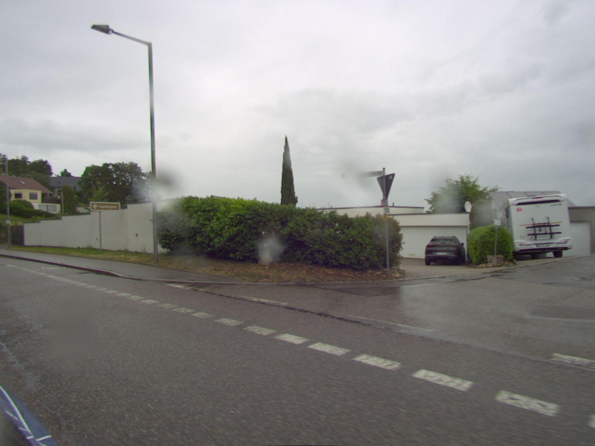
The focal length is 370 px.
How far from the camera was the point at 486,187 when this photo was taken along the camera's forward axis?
2956 centimetres

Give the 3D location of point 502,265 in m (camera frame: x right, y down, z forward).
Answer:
(7.26, 1.47, 12.97)

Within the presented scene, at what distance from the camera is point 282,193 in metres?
30.9

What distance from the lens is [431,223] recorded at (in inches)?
917

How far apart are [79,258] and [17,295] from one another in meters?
11.5

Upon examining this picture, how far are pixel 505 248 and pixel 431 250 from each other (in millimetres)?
5101

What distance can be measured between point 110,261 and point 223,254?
7.16 metres

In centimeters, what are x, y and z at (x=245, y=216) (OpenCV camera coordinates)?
(-163, -20, 1173)

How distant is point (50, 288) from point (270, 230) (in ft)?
20.5

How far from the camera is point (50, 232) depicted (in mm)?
30452

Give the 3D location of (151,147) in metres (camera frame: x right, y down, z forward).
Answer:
(-5.48, -2.76, 14.13)

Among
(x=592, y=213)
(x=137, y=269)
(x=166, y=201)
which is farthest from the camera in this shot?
(x=592, y=213)

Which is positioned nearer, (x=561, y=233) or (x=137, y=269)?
(x=137, y=269)

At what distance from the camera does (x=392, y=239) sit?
434 inches

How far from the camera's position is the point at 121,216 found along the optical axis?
2135cm

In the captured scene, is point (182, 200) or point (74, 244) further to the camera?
point (74, 244)

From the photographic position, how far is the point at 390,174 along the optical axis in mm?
10411

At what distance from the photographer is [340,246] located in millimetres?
10504

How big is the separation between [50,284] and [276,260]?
6.52m

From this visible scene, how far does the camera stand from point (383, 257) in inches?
426

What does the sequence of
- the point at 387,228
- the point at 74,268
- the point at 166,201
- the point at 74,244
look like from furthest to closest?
the point at 74,244 → the point at 166,201 → the point at 74,268 → the point at 387,228

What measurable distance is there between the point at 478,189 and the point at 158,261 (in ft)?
82.8

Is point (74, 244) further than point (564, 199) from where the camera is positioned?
Yes
